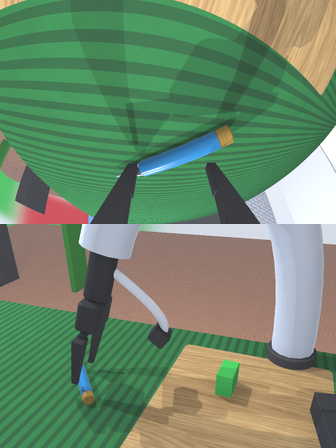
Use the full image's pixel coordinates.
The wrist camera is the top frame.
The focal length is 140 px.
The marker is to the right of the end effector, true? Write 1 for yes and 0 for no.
1
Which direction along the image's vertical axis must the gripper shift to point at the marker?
up
